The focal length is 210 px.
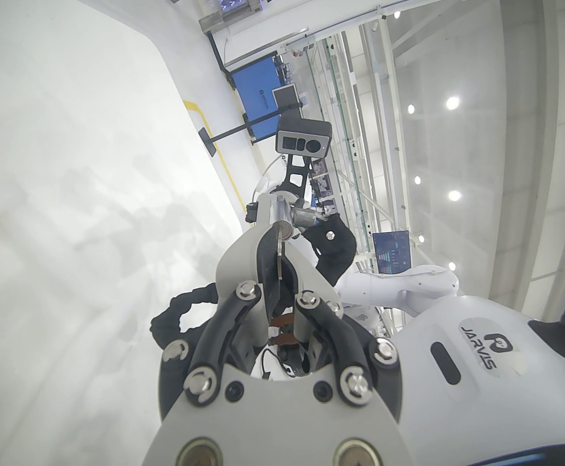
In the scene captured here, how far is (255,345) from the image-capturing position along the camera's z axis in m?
0.098

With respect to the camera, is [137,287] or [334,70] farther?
[334,70]

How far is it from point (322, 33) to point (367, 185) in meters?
3.195

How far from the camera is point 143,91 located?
41.9 centimetres

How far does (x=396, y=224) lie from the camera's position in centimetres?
486.7

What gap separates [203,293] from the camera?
0.257 m

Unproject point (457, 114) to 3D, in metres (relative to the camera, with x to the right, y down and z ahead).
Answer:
(3.001, -2.112, 3.281)

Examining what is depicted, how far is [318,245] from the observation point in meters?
0.214

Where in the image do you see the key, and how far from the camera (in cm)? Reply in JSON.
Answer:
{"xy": [279, 257], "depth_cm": 12.8}

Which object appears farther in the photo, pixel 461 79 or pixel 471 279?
pixel 471 279

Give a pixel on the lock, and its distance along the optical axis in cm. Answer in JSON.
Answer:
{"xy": [304, 216], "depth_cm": 21.6}

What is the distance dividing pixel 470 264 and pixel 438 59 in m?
3.796

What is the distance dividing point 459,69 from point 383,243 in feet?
9.809

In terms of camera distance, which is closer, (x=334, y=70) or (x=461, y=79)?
(x=461, y=79)

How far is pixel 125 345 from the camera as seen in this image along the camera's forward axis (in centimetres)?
25.1

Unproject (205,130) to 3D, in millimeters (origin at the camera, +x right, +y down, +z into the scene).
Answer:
(-883, -1350, 2537)

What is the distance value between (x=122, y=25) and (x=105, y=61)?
0.158m

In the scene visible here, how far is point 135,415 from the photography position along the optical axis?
0.763 feet

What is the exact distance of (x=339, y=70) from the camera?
4175 mm
